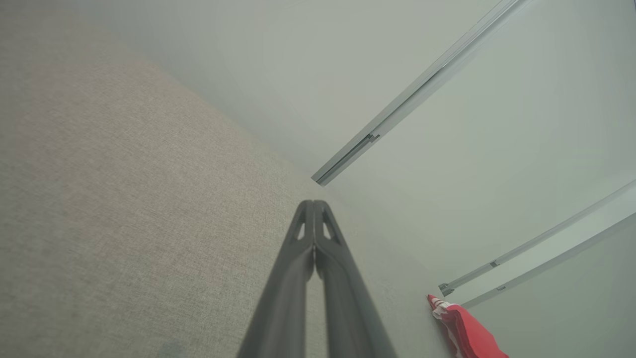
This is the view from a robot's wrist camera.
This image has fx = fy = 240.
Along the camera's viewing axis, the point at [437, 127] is 753 mm out.
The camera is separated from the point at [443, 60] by 640 mm.
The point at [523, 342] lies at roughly 931 mm from the camera.
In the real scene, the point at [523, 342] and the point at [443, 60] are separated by 1133 mm, point to point.
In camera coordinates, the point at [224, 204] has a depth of 269 mm.
